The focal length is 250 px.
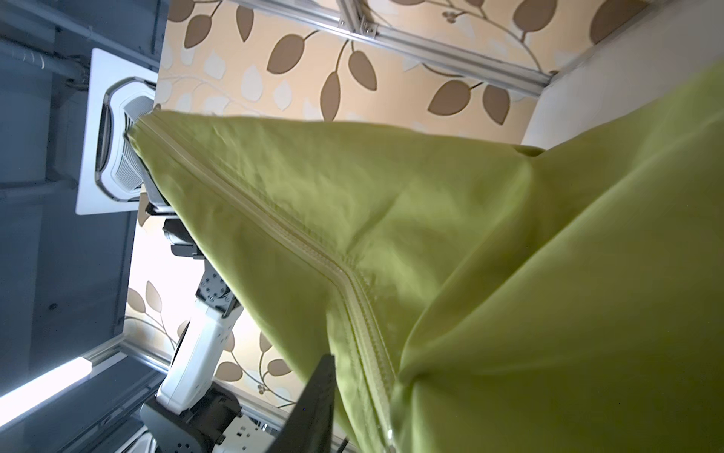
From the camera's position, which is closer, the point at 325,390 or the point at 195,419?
the point at 325,390

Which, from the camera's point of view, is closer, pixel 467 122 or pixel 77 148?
pixel 467 122

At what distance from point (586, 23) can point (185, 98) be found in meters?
0.884

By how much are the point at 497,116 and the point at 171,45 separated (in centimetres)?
86.3

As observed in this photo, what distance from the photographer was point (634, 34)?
29.1 cm

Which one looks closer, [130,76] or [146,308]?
[146,308]

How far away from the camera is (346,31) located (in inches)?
23.20

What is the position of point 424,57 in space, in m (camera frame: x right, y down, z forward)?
(0.120, -0.343, 0.571)

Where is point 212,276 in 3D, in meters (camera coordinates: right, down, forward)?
(-0.249, 0.082, 0.397)

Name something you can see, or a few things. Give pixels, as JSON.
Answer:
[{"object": "zipper", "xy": [298, 239]}]

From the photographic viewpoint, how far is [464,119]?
0.590 m

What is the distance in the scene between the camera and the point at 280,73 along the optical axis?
64.4 centimetres

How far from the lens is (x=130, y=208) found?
1.874m

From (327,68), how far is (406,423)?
0.698m

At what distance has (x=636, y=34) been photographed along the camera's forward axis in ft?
0.942

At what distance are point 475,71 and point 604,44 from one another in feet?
0.757

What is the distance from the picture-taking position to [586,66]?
0.369 m

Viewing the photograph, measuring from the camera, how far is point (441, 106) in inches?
23.40
